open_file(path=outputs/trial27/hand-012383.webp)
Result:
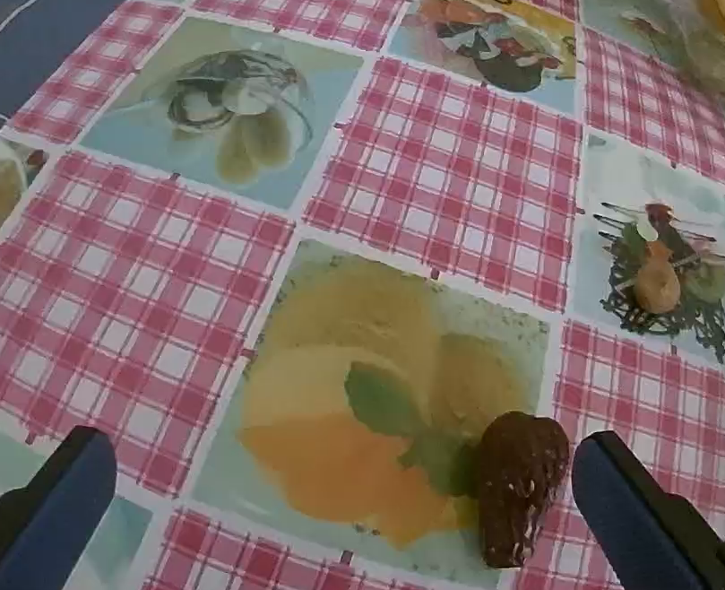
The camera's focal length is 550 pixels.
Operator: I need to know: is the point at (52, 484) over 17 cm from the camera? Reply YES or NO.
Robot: NO.
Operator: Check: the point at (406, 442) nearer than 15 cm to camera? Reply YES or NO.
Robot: NO.
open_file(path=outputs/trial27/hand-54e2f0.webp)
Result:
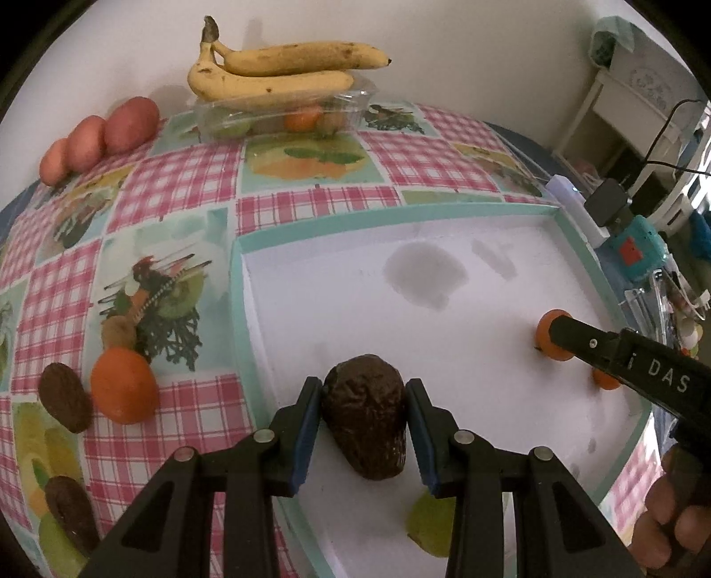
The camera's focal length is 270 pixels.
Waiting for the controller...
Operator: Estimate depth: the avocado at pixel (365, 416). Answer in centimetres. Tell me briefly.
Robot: About 10.1 cm.
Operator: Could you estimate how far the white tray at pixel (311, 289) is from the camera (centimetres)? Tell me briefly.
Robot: Around 15.4 cm.
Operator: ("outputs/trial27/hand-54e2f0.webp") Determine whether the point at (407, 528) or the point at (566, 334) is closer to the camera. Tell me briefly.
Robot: The point at (407, 528) is in front.
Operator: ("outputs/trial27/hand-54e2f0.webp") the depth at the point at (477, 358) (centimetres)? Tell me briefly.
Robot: Roughly 15.4 cm.
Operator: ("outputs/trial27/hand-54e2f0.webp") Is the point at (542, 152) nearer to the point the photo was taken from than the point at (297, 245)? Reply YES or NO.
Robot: NO.
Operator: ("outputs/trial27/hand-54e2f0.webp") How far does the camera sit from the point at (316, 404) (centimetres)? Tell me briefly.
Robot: Maybe 10.4 cm.
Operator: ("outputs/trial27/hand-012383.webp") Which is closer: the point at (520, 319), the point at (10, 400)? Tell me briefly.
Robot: That would be the point at (10, 400).
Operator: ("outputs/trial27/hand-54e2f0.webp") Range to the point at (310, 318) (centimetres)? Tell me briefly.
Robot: I'd say 14.6 cm.
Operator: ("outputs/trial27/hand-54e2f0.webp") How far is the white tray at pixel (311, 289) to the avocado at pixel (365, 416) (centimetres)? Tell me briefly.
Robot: Around 8.1 cm.
